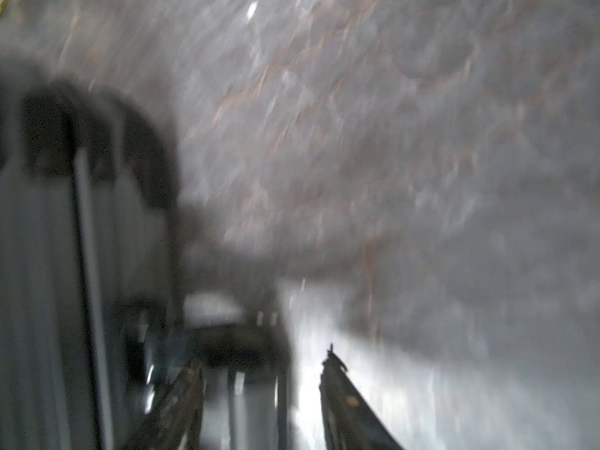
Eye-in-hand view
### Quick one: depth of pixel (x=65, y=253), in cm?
7 cm.

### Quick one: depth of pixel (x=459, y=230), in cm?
10 cm.

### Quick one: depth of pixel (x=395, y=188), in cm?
10 cm.

